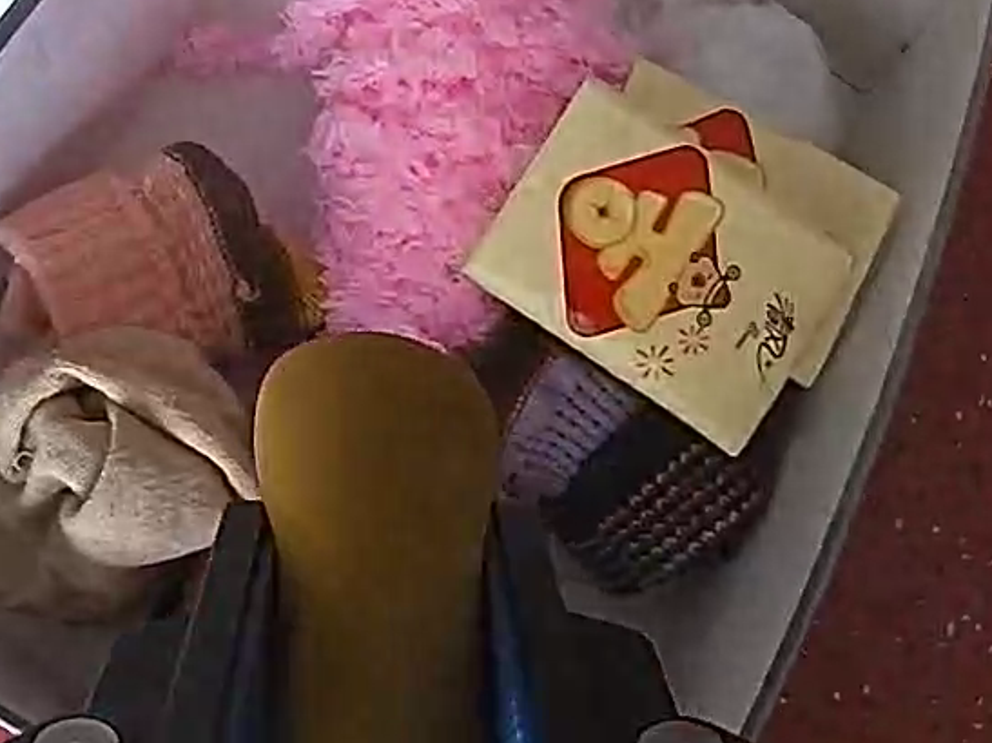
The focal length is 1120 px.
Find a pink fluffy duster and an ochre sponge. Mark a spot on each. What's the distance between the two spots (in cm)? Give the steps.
Pink fluffy duster: pixel (428, 80), depth ~ 26.4 cm
Ochre sponge: pixel (378, 569), depth ~ 10.3 cm
Difference in the image plane ~ 7.1 cm
Depth difference = 26.4 - 10.3 = 16.1 cm
Distance = sqrt(difference in the image plane**2 + depth difference**2) = sqrt(7.1**2 + 16.1**2) = 17.6 cm
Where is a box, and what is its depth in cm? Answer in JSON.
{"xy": [940, 164], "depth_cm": 24.6}
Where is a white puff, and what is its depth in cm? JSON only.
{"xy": [737, 44], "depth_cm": 29.0}
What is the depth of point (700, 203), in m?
0.234
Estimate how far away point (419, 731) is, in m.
0.098
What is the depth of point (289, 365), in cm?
11.4
